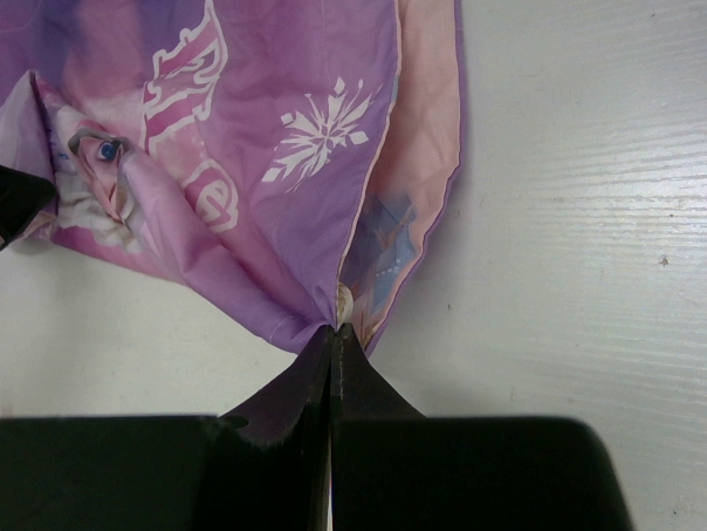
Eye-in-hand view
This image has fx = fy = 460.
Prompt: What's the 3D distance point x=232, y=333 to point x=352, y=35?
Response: It comes to 0.172 meters.

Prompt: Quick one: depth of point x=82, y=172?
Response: Roughly 0.305 meters.

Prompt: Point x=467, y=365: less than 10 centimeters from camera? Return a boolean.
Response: false

